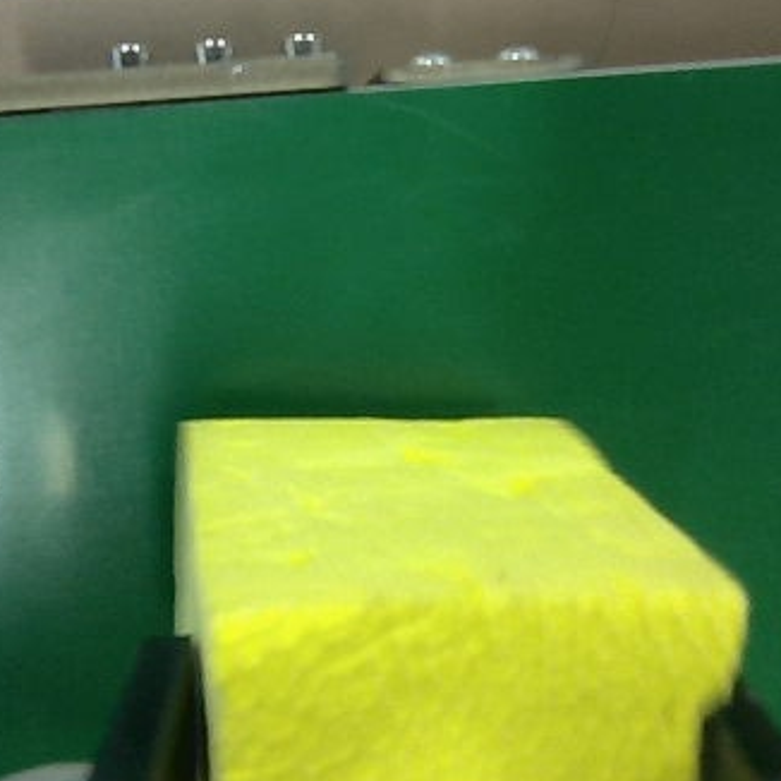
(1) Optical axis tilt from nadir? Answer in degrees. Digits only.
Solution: 12
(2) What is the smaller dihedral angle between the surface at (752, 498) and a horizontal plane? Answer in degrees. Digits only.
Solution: 1
